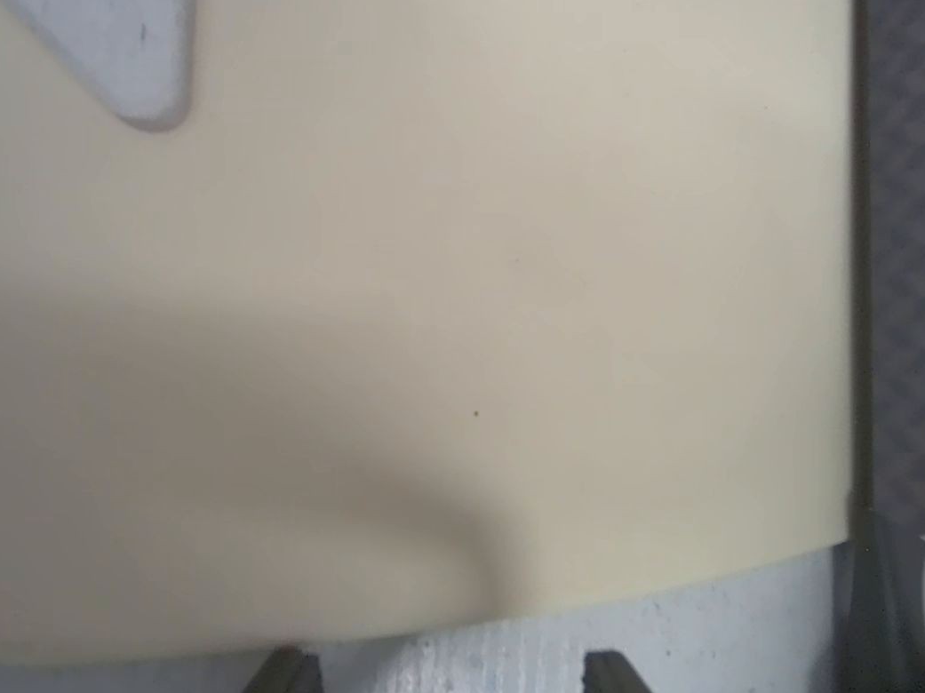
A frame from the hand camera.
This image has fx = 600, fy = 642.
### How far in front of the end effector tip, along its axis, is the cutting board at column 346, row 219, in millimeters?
36 millimeters.

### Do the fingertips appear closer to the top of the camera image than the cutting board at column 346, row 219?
No.

